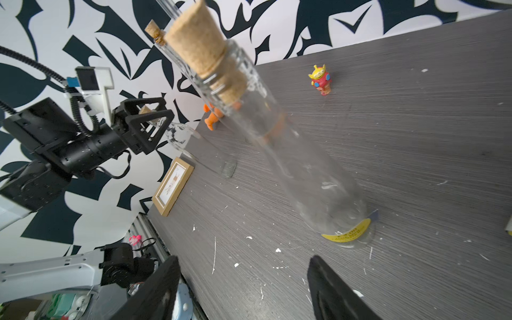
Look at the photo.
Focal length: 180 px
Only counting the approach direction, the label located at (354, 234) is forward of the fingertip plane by 8.7 cm.
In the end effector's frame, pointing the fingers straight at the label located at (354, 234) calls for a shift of 12.3 cm right and 7.3 cm down.
